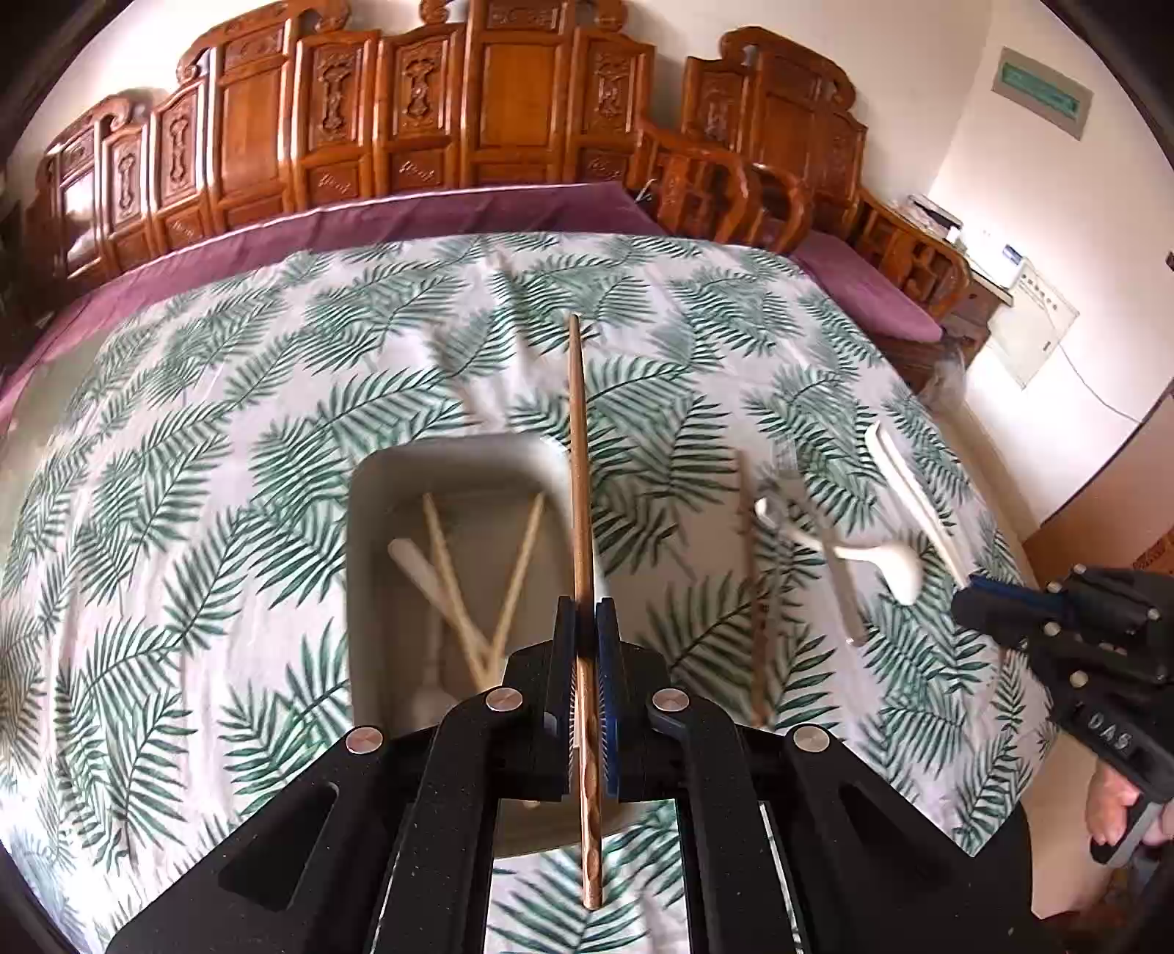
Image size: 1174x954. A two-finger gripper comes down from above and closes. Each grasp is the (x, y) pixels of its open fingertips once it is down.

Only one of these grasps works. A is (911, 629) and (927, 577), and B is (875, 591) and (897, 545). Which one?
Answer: B

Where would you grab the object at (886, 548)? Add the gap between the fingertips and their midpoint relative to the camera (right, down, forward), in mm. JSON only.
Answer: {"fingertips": [[854, 536], [923, 596]], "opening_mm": 84, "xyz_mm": [241, 54, 297]}

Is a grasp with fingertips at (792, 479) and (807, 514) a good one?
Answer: No

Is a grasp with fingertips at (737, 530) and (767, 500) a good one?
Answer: No

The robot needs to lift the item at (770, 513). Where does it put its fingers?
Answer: [[767, 480], [779, 556]]

